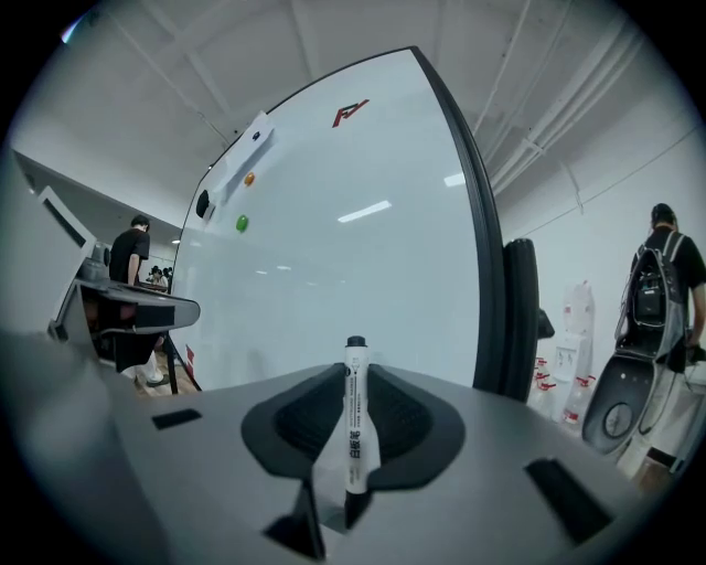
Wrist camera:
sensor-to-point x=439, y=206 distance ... 12.5 cm
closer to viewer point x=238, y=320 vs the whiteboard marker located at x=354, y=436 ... The whiteboard marker located at x=354, y=436
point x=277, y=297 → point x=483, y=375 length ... 21.6 cm
